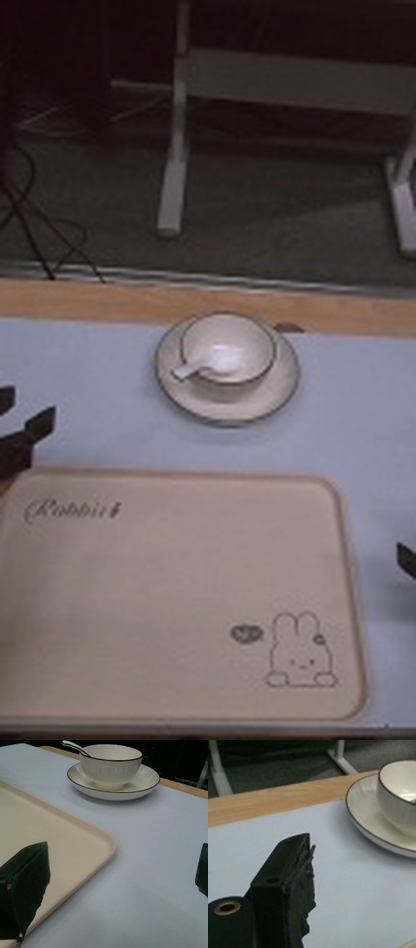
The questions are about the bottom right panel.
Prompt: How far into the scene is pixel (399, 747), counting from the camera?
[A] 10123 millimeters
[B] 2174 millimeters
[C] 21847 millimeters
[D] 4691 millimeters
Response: [B]

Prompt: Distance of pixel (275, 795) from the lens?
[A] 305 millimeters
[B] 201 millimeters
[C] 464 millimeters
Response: [C]

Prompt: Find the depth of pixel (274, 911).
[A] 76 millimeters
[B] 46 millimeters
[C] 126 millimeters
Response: [A]

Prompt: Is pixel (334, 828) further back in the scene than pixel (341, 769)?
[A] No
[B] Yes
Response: [A]

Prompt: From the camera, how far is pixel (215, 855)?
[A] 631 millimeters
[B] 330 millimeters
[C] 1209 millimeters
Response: [B]

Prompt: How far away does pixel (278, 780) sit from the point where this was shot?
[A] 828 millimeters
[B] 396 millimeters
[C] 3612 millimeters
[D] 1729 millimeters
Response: [D]

